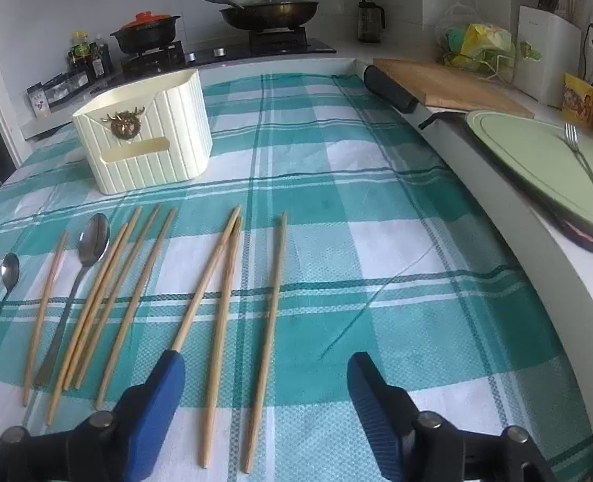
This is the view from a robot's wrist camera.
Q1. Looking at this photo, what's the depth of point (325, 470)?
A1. Approximately 147 millimeters.

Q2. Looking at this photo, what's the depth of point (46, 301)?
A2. Approximately 243 millimeters.

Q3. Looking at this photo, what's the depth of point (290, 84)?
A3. Approximately 716 millimeters.

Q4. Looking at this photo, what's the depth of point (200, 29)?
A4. Approximately 1086 millimeters.

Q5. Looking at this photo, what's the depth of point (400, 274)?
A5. Approximately 259 millimeters.

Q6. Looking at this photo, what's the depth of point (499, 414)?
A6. Approximately 159 millimeters.

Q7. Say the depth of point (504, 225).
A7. Estimated at 266 millimeters.

